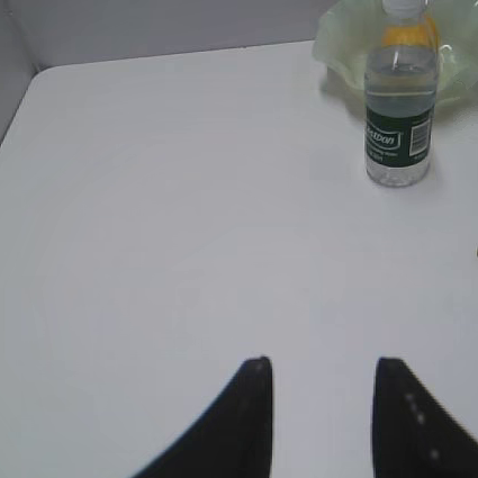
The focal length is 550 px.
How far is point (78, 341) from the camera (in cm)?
41.7
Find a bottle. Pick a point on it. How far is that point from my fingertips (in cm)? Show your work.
Where the fingertips would meet: pixel (319, 396), depth ≈ 12.0 cm
Bottle: pixel (403, 72), depth ≈ 42.7 cm
Ahead = object depth - fingertip depth = 42.7 - 12.0 = 30.7 cm
Right of the fingertips ≈ 7.0 cm
Down from the fingertips ≈ -16.9 cm
Straight-line distance = sqrt(ahead^2 + right^2 + down^2) = sqrt(30.7^2 + 7.0^2 + (-16.9)^2) = 35.7 cm
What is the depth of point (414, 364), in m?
0.384
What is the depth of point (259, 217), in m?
0.491
